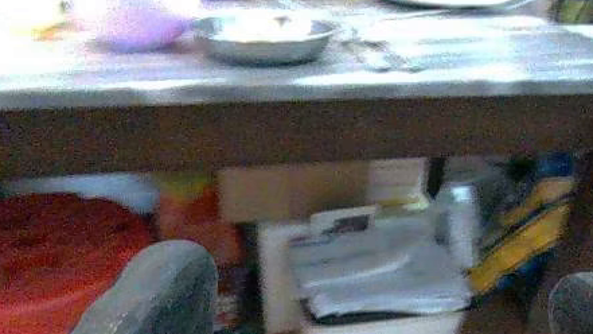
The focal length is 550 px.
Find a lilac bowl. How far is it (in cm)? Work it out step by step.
Position in the image: (160, 16)
Edges: (69, 11), (196, 11)
Size in the image = 196 − 69 = 127 px
Physical size ≈ 13.4 cm
Distance = focal length × physical size ÷ size in the image = 550 × 13.4 ÷ 127 = 58.0 cm
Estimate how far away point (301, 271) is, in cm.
103.9
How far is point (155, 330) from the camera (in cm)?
7.2
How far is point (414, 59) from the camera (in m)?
0.618
